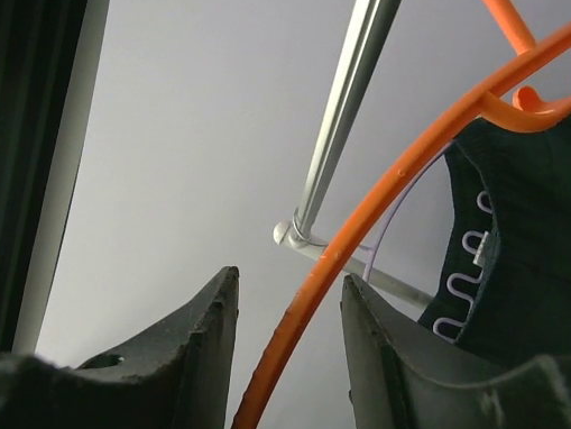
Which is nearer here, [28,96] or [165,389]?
[165,389]

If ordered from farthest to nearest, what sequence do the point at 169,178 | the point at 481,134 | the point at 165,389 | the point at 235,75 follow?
the point at 169,178 → the point at 235,75 → the point at 481,134 → the point at 165,389

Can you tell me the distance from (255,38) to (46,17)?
180.9 cm

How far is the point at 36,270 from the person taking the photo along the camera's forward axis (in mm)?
2355

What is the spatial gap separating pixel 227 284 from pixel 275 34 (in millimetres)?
532

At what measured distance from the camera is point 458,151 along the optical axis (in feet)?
1.533

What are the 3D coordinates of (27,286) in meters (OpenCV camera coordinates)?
(-1.401, 0.393, 2.394)

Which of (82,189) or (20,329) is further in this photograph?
(20,329)

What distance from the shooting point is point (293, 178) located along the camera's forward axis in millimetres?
638

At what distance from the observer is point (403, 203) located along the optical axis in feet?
1.963

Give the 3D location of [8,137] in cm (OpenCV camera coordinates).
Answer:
(-133.0, -36.9, 213.2)

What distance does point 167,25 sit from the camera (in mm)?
616

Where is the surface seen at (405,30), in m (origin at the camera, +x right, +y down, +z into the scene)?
(0.148, -0.227, 0.541)

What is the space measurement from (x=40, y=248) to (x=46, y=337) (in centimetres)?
173.2

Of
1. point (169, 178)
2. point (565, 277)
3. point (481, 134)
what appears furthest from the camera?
point (169, 178)

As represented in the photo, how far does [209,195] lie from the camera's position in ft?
2.205

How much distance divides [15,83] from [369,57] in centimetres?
232.5

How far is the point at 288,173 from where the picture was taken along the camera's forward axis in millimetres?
638

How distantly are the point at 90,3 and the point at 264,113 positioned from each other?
68.05 inches

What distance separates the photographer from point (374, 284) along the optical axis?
531mm

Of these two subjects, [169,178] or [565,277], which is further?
[169,178]

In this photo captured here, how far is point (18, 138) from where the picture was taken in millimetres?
2126

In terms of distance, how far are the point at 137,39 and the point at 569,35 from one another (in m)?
0.616
